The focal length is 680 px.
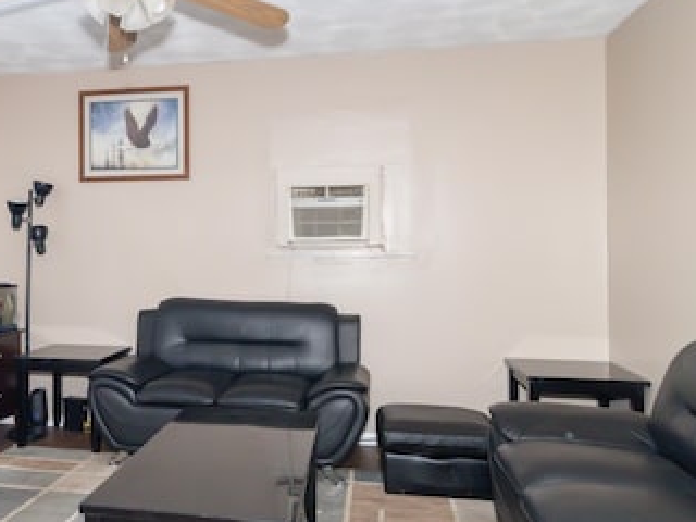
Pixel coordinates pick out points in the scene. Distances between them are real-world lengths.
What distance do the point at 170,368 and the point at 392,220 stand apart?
70.3 inches

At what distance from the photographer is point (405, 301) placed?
4761 millimetres

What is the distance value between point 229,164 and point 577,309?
249 cm

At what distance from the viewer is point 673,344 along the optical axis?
12.4ft

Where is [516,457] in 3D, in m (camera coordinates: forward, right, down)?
(2.75, 0.62, 0.76)

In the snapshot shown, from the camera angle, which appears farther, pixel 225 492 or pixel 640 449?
pixel 640 449

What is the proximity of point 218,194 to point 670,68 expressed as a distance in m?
2.71

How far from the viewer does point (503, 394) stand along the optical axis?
4.74 m

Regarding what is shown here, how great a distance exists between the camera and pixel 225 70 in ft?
15.8

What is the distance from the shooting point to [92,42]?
164 inches

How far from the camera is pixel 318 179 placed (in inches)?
187

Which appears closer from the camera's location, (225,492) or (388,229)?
(225,492)

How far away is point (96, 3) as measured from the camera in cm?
220

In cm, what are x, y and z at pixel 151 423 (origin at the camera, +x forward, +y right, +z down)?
(376, -114, 94)

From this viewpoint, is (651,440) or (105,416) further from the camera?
(105,416)

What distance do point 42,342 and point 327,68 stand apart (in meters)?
2.88

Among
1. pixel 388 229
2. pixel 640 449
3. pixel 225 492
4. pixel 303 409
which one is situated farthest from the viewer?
pixel 388 229

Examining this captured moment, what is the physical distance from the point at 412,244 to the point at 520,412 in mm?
1800

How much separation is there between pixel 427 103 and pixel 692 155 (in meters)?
1.69

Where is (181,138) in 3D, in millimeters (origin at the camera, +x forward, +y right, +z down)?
(4789, -1201, -880)

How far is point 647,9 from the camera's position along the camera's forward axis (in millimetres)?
4136

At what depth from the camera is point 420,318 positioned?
4759mm

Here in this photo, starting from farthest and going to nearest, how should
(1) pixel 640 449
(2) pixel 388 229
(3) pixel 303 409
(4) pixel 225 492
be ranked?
(2) pixel 388 229
(3) pixel 303 409
(1) pixel 640 449
(4) pixel 225 492
